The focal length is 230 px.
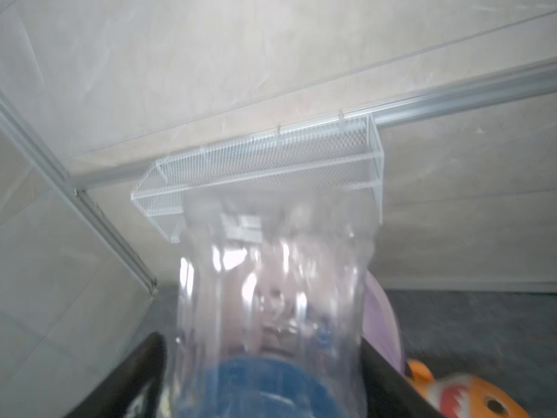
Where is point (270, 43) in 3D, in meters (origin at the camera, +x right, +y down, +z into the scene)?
(-0.014, -0.235, 0.355)

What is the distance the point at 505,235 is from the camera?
50.5 cm

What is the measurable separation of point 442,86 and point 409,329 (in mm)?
445

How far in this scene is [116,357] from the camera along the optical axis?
635 mm

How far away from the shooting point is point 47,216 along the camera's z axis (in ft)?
1.850

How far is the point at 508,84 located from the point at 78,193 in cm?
92.5

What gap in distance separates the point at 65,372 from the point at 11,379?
11.9 centimetres

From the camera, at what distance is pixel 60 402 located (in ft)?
1.836

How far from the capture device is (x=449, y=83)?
1.188ft

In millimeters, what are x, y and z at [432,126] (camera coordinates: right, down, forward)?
(244, -124, 401)

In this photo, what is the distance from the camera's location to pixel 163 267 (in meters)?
0.799

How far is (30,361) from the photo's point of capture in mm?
508

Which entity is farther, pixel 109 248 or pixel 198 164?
pixel 109 248

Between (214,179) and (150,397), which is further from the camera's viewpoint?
(214,179)

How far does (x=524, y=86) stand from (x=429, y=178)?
15.7cm

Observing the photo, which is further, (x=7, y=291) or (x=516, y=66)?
(x=7, y=291)

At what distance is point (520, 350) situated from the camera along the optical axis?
0.475 m
